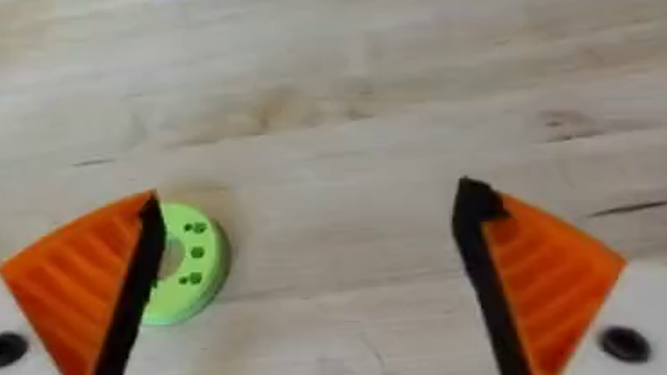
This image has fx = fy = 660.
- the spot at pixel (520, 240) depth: 15.6 cm
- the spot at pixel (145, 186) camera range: 52.7 cm
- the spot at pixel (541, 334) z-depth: 12.6 cm
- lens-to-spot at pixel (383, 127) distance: 51.7 cm
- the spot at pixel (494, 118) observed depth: 50.4 cm
